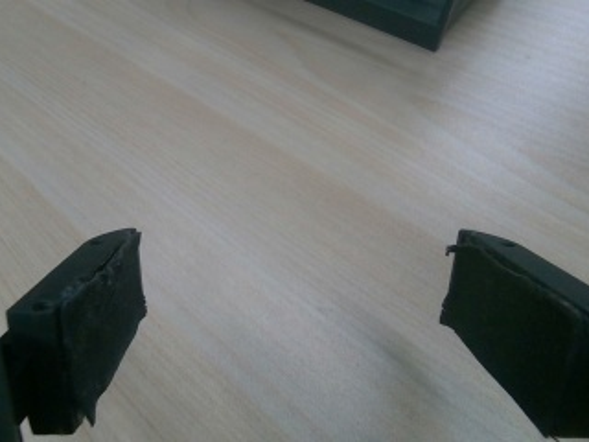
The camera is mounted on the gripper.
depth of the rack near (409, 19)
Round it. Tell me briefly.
About 8in.
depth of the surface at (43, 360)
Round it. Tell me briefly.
About 2in.
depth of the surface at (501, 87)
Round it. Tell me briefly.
About 8in.
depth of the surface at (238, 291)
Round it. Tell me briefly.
About 5in.
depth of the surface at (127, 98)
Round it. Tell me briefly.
About 7in.
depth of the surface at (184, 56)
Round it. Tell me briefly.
About 8in.
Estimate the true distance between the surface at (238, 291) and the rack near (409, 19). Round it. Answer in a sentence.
They're about 7in apart.
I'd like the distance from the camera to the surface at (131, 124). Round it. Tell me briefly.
7in.
